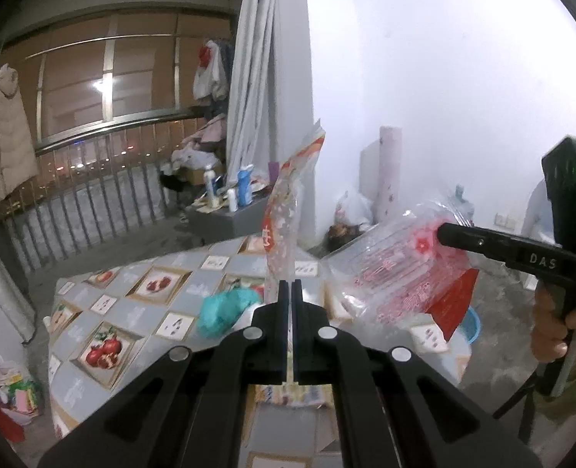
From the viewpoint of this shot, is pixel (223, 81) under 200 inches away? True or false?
true
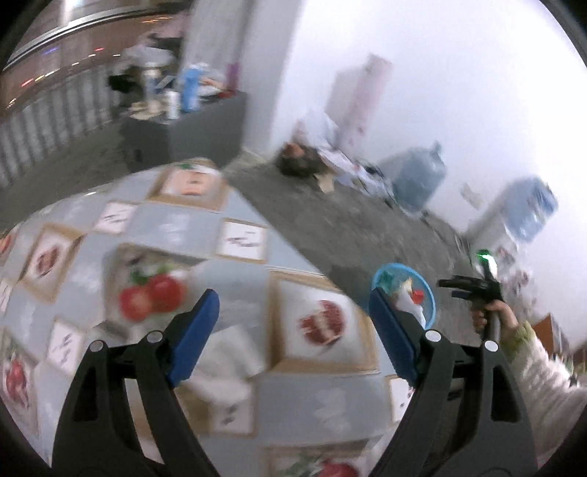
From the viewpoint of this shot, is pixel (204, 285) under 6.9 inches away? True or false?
false
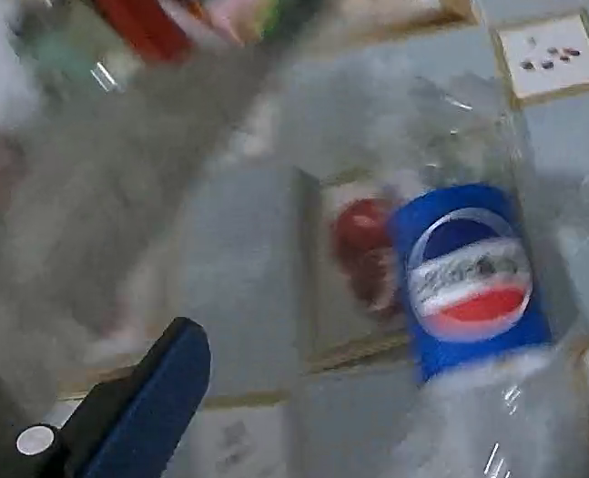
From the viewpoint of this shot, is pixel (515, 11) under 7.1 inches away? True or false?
false
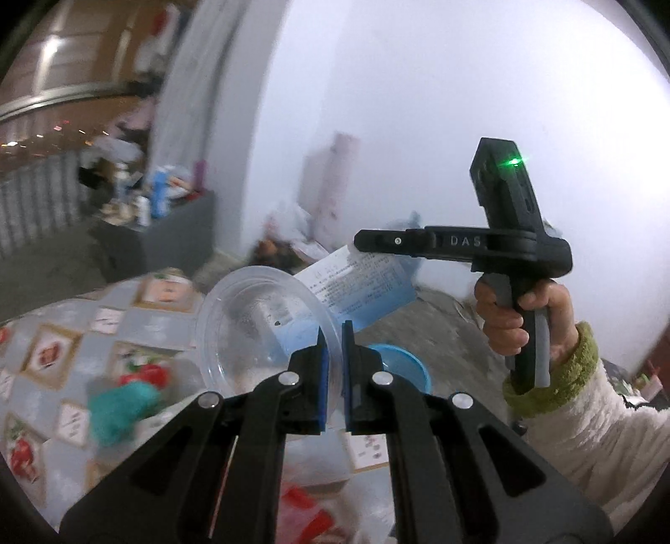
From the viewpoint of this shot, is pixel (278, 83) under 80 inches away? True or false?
true
